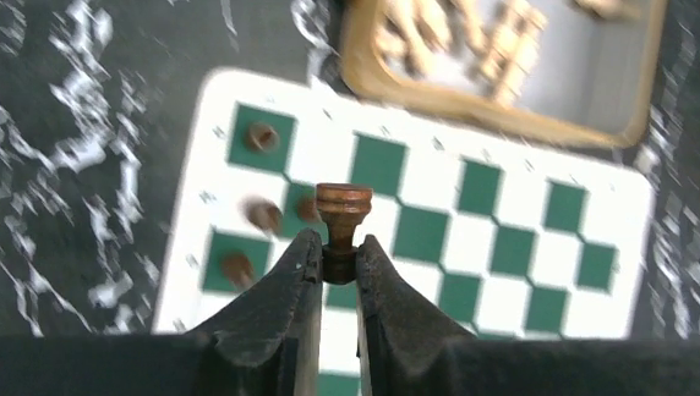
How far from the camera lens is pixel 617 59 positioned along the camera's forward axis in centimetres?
35.4

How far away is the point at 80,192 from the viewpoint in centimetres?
28.0

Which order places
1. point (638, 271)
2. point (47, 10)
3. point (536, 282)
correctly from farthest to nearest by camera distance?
point (638, 271)
point (536, 282)
point (47, 10)

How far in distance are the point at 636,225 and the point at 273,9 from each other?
0.31 m

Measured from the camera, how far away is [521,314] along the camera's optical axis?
0.37 metres

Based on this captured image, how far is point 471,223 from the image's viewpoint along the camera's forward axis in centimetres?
35.4

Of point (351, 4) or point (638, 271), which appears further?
point (638, 271)

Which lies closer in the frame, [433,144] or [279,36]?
[279,36]

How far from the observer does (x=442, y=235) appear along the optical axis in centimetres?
34.8

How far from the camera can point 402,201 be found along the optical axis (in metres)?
0.34

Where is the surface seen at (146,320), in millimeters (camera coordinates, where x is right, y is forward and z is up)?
(-114, 296, -68)

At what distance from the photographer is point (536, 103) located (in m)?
0.36

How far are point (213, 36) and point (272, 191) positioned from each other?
95 millimetres

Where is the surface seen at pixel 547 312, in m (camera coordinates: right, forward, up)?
(0.141, 0.379, -0.081)

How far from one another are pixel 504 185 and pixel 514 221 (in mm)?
27

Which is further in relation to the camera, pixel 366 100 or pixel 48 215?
pixel 366 100

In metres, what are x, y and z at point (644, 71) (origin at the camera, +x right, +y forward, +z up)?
(0.184, 0.327, 0.079)

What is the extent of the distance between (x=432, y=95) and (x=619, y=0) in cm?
17.5

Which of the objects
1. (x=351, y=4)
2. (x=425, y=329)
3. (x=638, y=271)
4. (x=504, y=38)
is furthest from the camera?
(x=638, y=271)

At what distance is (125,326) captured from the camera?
0.29 m

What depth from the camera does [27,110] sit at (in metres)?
0.27

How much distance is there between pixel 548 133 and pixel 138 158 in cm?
24.7

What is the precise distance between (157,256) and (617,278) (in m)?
0.33
